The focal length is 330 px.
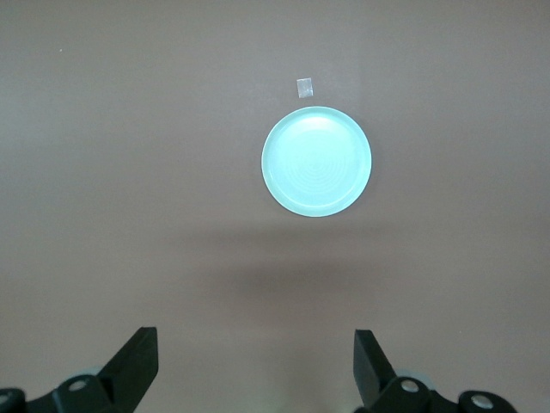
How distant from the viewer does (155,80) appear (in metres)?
0.556

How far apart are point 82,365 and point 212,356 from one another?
0.265 metres

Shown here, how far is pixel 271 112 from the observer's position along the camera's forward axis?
1.830 ft

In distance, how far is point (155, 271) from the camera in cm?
61.4

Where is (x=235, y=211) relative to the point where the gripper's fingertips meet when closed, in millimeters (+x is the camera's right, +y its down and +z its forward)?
(-65, -60, 425)

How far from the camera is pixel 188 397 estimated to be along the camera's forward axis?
0.645 meters

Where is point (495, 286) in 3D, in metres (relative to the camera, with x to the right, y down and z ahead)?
(0.385, 0.134, 0.584)

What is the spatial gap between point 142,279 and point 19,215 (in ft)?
0.839

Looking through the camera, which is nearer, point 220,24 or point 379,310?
point 220,24

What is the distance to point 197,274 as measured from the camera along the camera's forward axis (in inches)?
24.04

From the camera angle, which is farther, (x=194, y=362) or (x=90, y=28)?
(x=194, y=362)

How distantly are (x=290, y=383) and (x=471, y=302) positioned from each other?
1.194ft

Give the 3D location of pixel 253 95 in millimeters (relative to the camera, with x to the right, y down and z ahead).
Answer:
(-41, -191, 553)

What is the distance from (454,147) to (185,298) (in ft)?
1.779

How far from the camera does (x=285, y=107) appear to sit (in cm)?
55.5

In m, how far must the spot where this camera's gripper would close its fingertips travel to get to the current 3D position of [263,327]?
0.477

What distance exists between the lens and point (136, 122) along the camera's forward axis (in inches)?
22.45

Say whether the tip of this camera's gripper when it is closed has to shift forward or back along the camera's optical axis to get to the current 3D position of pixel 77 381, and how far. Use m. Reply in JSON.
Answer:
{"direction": "back", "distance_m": 0.060}

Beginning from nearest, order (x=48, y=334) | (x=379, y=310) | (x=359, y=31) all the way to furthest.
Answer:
(x=359, y=31), (x=379, y=310), (x=48, y=334)

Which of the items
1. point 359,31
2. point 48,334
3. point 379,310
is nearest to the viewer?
point 359,31

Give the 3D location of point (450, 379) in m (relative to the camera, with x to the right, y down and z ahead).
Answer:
(0.318, 0.312, 0.607)

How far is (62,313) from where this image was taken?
0.636 metres

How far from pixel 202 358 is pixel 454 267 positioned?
49.2 centimetres

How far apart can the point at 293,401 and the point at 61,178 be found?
59.7 centimetres

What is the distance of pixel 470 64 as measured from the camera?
52.6 cm

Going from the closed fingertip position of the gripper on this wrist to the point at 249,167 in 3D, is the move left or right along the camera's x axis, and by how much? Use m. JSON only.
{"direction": "left", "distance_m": 0.038}

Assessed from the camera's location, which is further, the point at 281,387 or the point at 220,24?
the point at 281,387
